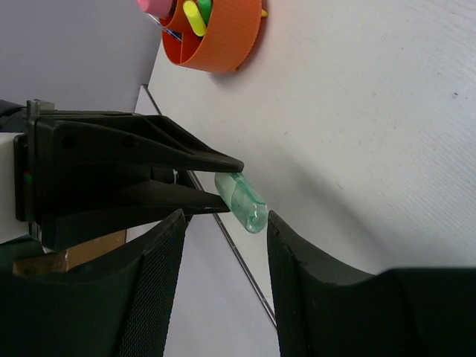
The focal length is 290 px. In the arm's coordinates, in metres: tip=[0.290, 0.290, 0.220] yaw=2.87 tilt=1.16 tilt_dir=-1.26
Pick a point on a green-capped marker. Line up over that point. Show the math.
Green-capped marker: at (205, 14)
Where the gripper would land: (399, 199)
Error right in the picture ~ -0.180 m
Error up in the picture ~ 0.215 m
Picture right, in the arm's axes = (cos(yaw), sin(yaw)) = (cos(2.87), sin(2.87)) = (-0.963, 0.268)
Picture up, in the arm's axes = (-sin(yaw), cos(yaw)) = (-0.268, -0.963)
Move = error right * picture right + error up * picture up = -0.180 * (-0.963, 0.268) + 0.215 * (-0.268, -0.963) = (0.116, -0.255) m
Goal = tip + move = (0.290, 0.290) + (0.116, -0.255) = (0.406, 0.035) m
Distance to move = sqrt(0.116**2 + (-0.255)**2) = 0.280 m
Lined up before moving (within 0.02 m)? 0.280 >= 0.02, so no
